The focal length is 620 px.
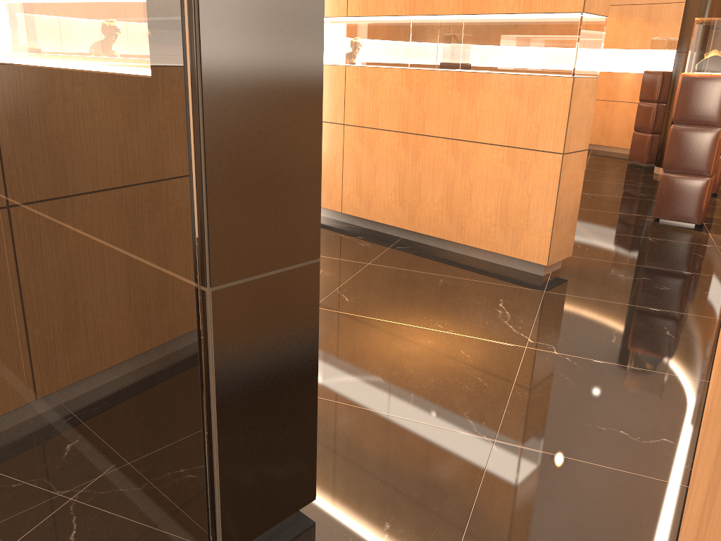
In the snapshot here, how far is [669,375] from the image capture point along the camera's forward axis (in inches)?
129

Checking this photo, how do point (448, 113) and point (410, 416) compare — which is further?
point (448, 113)

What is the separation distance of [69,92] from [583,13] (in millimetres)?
3759

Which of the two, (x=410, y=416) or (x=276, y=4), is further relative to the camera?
(x=410, y=416)

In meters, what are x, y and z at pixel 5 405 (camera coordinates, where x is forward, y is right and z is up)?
(1.23, -0.70, -0.27)

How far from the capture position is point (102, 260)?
135 cm

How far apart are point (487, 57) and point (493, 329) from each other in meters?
2.12

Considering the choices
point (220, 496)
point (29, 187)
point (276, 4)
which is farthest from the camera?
point (220, 496)

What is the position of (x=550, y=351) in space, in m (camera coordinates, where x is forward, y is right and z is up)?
(3.50, 1.06, -0.45)

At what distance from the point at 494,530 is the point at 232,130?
1577 mm

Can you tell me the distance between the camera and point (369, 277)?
15.0 feet

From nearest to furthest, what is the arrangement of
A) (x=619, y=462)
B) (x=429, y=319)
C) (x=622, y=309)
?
(x=619, y=462), (x=429, y=319), (x=622, y=309)

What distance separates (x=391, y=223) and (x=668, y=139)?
308 cm

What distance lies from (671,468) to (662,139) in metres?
8.23

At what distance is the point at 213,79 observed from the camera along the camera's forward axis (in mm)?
1474

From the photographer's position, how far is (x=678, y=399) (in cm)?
305

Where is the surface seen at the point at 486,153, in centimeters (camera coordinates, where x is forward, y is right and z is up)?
(479, 96, 90)

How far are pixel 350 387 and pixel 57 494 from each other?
1773 millimetres

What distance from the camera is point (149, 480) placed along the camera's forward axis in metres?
1.61

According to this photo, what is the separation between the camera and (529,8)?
4319 millimetres

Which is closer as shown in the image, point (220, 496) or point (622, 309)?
point (220, 496)

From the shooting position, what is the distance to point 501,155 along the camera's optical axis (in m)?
4.71

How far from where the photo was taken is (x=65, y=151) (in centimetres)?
123
